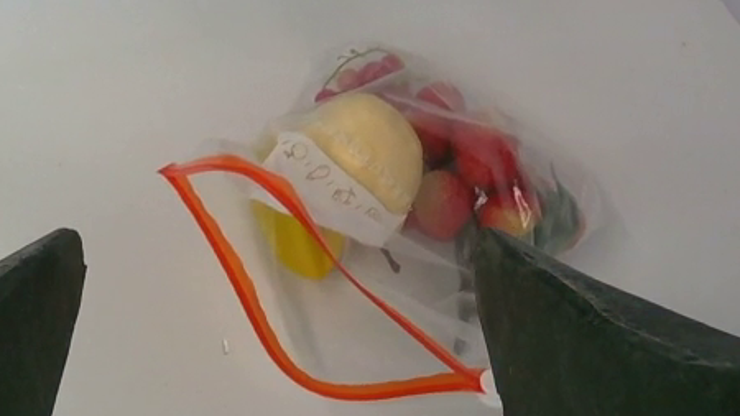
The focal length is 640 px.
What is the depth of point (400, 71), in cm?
44.9
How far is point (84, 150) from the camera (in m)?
0.454
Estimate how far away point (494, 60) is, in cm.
52.9
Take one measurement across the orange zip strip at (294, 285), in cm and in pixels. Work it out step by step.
Real size ≈ 17.3 cm
Edge pixels: (172, 165), (406, 395)
Size in the image = sqrt((406 - 172)^2 + (395 - 165)^2) = 328 px
